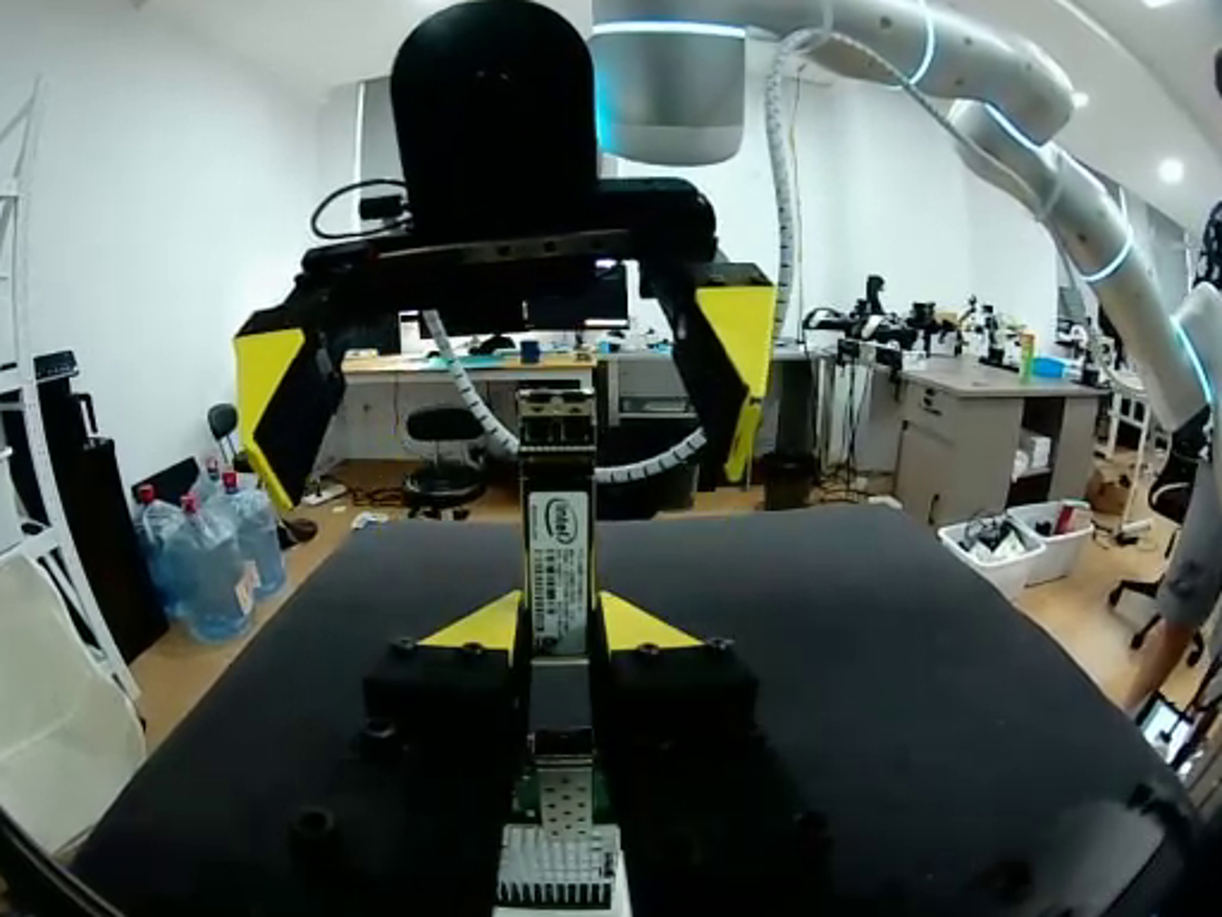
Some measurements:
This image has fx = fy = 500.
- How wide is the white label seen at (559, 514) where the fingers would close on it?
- about 1.5 cm
